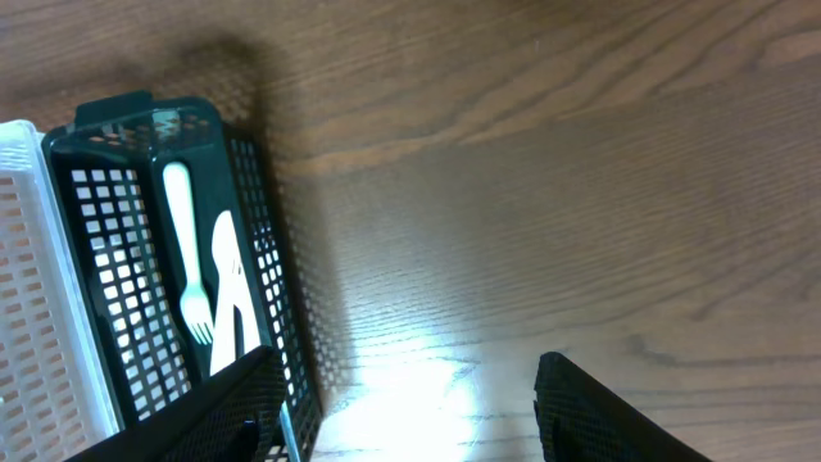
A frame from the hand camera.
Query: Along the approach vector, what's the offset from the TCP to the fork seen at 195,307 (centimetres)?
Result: around 21.9 cm
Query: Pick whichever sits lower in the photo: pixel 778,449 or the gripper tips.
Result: pixel 778,449
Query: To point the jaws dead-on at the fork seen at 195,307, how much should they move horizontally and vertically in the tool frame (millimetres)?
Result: 180 mm left, 135 mm down
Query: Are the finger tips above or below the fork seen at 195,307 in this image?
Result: below
